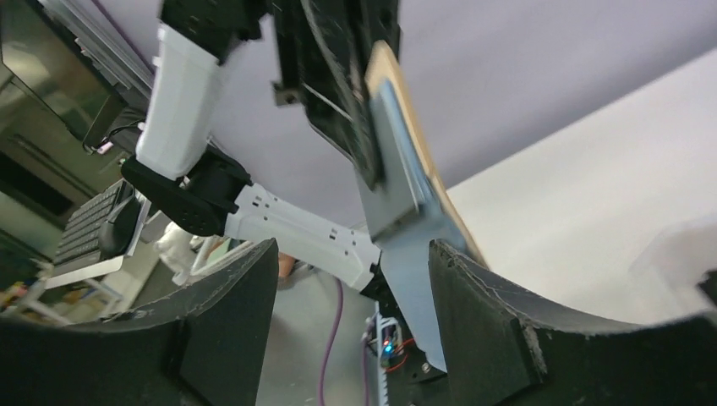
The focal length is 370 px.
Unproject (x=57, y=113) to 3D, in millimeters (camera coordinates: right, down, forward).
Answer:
(-578, -175, 698)

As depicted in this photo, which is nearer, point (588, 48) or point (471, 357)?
point (471, 357)

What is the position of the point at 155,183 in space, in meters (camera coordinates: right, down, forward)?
(-0.220, -0.023, 0.398)

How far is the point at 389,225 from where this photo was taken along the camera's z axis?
0.181 meters

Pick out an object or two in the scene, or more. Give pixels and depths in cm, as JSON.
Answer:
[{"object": "holder", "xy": [404, 190], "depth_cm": 15.7}]

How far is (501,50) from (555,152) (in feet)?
0.657

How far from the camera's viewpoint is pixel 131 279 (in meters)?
4.267

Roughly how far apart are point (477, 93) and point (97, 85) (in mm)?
615

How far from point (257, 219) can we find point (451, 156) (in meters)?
0.459

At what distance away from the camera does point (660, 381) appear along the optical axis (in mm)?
40

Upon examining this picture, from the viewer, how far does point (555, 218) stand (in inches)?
21.29

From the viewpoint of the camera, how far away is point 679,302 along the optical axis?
343 mm

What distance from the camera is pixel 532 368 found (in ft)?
0.203

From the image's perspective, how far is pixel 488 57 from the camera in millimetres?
636

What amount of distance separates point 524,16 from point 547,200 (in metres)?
0.303

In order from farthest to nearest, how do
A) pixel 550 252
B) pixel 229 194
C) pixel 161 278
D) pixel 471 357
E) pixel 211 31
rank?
pixel 161 278
pixel 550 252
pixel 229 194
pixel 211 31
pixel 471 357

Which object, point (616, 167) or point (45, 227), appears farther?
point (45, 227)

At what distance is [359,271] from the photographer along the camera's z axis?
0.459m
